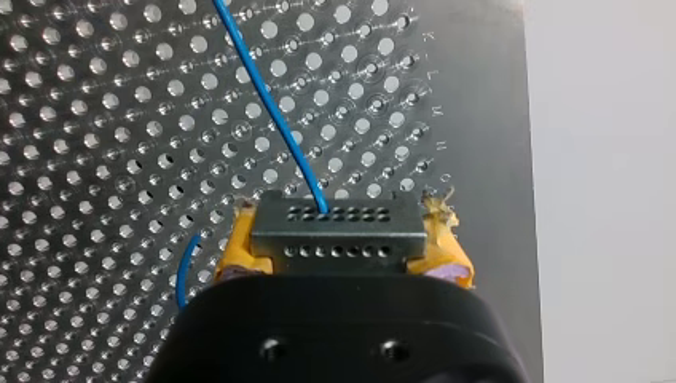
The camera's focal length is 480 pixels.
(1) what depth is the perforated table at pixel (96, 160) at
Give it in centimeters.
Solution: It's roughly 29.4cm from the lens.
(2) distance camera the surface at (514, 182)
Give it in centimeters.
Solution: The depth is 31.1cm.
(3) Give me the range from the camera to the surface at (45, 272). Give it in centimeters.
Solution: That's 32.2cm.
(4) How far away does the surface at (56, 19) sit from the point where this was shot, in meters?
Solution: Maybe 0.263m.
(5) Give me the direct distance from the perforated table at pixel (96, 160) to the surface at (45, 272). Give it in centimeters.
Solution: Just about 9.1cm.
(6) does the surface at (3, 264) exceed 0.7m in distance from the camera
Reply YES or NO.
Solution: NO
